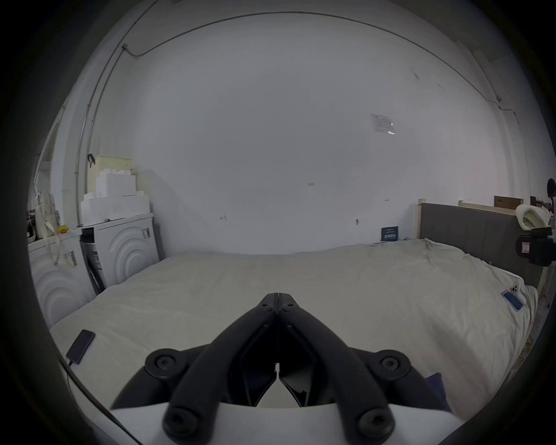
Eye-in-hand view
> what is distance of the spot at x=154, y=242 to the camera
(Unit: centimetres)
106.5 cm
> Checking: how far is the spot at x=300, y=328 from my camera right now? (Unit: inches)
2.7 in
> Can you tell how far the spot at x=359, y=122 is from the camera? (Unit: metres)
1.019 m
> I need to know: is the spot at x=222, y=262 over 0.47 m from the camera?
yes
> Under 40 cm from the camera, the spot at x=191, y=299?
no
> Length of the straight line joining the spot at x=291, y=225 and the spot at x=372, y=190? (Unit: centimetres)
67.1 cm
